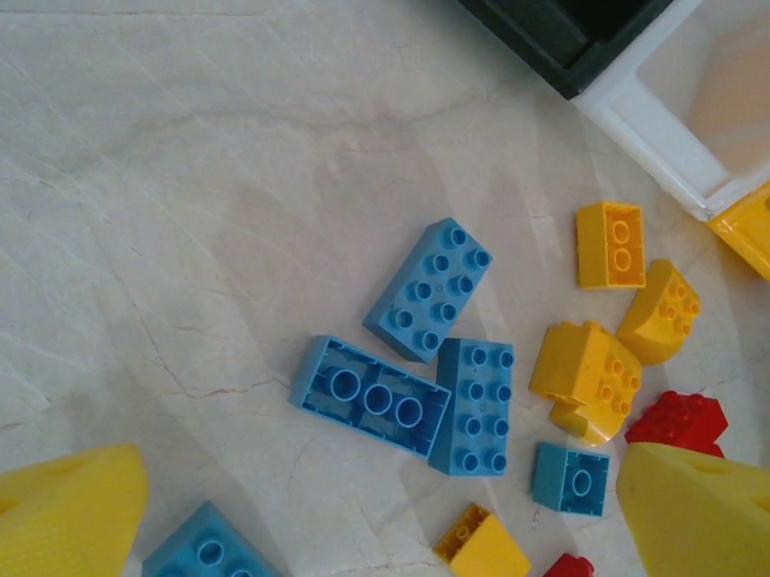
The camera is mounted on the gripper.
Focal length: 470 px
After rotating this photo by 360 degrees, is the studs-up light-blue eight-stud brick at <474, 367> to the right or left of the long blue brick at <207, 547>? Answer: Right
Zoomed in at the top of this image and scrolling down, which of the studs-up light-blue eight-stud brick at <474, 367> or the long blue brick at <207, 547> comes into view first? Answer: The studs-up light-blue eight-stud brick
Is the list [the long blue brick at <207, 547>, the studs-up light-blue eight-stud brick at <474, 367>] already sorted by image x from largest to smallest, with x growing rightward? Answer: No
